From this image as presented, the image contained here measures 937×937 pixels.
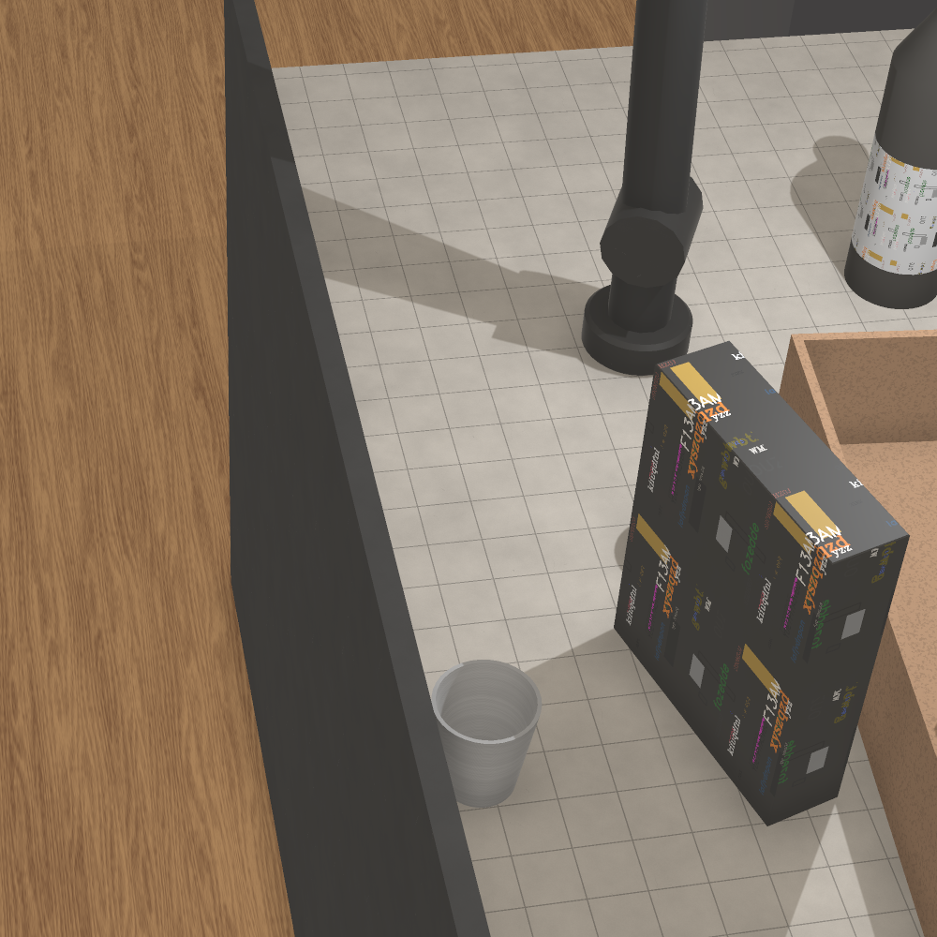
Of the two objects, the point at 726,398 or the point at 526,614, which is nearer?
the point at 726,398

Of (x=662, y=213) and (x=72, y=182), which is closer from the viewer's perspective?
(x=662, y=213)

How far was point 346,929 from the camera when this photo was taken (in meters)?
1.971

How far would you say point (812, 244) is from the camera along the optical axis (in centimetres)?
213.1

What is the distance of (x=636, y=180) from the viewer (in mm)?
1865

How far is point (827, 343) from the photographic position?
184.5 centimetres

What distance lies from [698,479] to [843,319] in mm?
534

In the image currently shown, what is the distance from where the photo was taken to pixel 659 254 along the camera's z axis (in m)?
1.890

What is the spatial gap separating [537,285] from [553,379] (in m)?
0.128

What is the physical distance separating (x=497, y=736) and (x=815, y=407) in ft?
1.219

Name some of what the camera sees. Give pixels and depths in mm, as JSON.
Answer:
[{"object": "box", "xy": [754, 579], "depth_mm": 1541}]

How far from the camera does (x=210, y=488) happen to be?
291.0 cm

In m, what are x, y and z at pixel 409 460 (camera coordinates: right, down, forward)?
(-0.048, -0.007, 1.883)

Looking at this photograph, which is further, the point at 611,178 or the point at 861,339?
the point at 611,178

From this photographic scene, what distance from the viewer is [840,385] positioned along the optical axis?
73.97 inches

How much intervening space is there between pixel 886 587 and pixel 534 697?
0.262m

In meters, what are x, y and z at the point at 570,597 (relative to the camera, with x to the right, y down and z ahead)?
(0.079, 0.100, 1.782)

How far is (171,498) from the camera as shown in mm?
2892
